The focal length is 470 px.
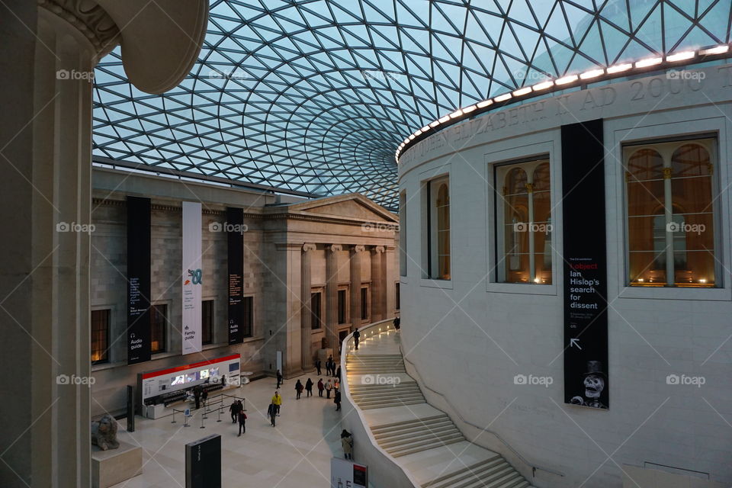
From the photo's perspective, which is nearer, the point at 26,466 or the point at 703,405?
the point at 26,466

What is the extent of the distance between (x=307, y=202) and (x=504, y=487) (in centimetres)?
2431

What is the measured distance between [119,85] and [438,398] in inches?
1096

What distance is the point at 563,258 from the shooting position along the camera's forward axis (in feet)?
55.8

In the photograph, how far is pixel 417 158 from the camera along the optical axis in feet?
81.6

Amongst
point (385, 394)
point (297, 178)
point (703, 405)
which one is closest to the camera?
point (703, 405)

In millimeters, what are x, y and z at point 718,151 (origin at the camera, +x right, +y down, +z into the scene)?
(11295, -2967, 14906)

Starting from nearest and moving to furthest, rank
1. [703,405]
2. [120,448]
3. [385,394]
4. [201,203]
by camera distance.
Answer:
[703,405], [120,448], [385,394], [201,203]

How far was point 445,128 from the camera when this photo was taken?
23.3 metres

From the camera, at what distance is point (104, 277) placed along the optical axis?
982 inches

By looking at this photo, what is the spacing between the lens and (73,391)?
169 inches

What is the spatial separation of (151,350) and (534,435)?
2104 centimetres

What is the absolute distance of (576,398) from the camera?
16.6 metres

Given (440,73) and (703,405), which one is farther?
(440,73)

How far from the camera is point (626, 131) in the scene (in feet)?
52.4

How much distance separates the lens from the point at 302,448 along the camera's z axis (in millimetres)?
20406

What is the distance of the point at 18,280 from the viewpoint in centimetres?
378

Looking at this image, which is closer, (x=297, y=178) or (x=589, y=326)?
(x=589, y=326)

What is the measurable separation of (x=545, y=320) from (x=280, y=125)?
2998 cm

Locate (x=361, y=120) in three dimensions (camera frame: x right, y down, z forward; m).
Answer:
(-0.43, -10.63, 40.16)

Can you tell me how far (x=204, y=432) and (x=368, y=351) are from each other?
11525mm

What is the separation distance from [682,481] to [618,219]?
8.25 meters

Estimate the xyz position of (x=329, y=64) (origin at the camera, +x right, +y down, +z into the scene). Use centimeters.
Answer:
(-237, -1175, 3045)
